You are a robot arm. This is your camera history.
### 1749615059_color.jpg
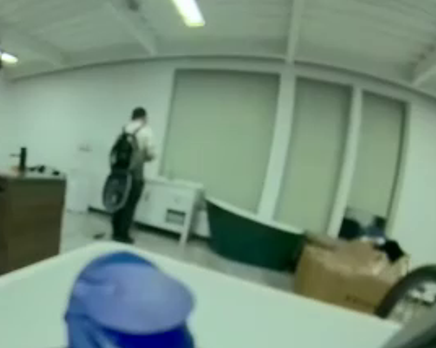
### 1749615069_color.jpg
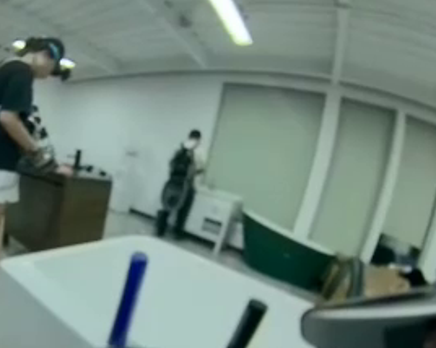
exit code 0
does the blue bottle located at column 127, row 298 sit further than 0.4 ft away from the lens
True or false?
true
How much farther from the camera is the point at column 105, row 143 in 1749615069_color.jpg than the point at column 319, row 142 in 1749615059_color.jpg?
3.7 ft
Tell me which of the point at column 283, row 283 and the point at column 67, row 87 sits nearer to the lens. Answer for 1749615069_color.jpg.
the point at column 283, row 283
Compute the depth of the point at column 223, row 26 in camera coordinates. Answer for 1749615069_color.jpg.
10.3 ft
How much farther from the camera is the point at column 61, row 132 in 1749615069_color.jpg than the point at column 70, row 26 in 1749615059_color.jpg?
6.6 ft
